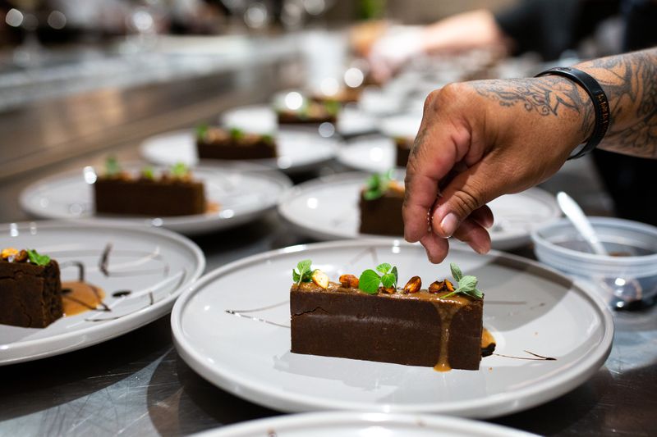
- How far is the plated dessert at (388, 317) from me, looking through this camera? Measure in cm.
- 54.3 cm.
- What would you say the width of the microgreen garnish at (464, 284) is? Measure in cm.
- 2.1 cm.
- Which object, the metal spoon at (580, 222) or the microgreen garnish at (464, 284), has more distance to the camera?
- The metal spoon.
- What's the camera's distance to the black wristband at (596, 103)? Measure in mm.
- 560 mm.
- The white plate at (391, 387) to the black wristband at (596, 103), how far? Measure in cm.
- 21.1 cm.
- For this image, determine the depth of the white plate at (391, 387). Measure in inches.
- 20.0 in.
